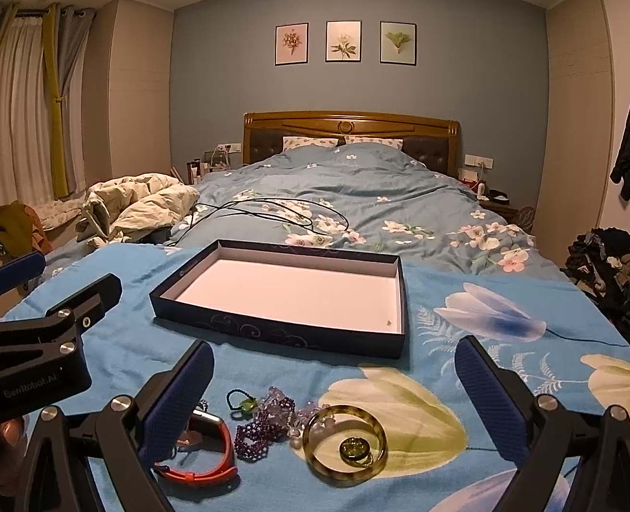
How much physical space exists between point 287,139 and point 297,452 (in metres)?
2.39

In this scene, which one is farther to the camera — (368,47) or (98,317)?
(368,47)

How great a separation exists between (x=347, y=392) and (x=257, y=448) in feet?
0.31

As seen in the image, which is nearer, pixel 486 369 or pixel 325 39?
pixel 486 369

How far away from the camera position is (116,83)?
1.81 metres

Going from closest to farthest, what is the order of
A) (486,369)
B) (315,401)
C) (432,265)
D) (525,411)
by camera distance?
(525,411) < (486,369) < (315,401) < (432,265)

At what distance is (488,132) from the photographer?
2.01 metres

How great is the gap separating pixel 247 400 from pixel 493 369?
0.20 m

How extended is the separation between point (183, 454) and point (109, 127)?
2.70m

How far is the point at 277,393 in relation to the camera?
21.7 cm

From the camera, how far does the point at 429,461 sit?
16.7cm

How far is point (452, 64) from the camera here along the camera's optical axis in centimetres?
185.6

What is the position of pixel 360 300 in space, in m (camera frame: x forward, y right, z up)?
(0.377, 0.059, -0.057)

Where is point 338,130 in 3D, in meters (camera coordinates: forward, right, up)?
(2.243, 0.184, 1.018)

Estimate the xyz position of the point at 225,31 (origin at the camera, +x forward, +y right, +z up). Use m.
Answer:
(2.133, -0.897, 2.146)

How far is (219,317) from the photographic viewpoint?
303mm

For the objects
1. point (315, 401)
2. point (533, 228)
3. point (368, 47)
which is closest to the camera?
point (315, 401)

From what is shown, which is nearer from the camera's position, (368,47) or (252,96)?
(368,47)

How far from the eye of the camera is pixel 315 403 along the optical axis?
23.0 centimetres

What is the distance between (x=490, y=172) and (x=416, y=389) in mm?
2510

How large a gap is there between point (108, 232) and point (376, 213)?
37.31 inches

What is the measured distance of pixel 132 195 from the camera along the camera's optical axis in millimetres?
896

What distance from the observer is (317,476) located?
0.17 m
